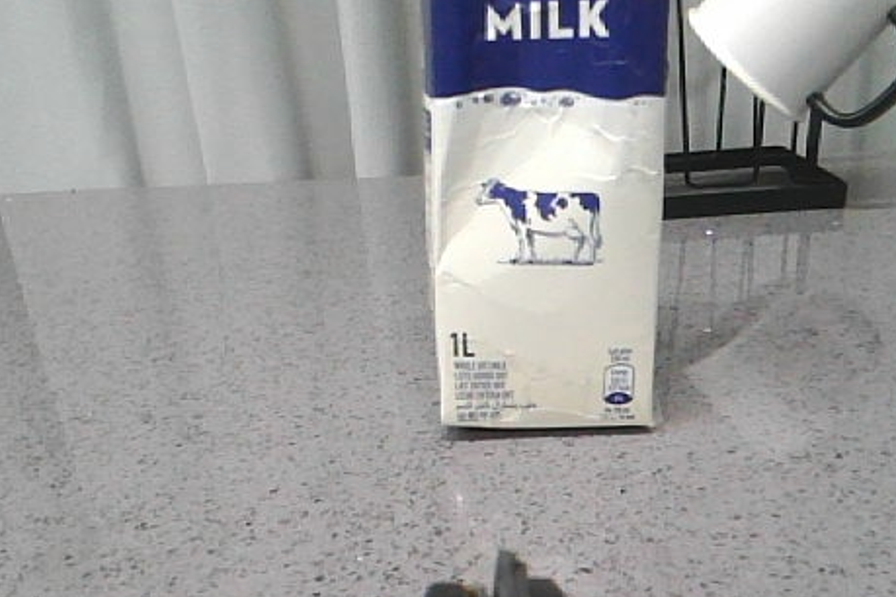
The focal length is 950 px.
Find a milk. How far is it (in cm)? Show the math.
Position in the image: (543, 178)
Opposite edges: (426, 212), (660, 212)
Size in pixels = 660 − 426 = 234 px
Physical size ≈ 7.3 cm
Depth = focal length × physical size / size in pixels = 950 × 7.3 / 234 = 29.6 cm
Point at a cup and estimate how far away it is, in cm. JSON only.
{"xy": [785, 47], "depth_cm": 51.6}
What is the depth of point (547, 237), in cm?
29.9
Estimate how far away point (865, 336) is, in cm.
39.7
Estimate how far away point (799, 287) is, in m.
0.46
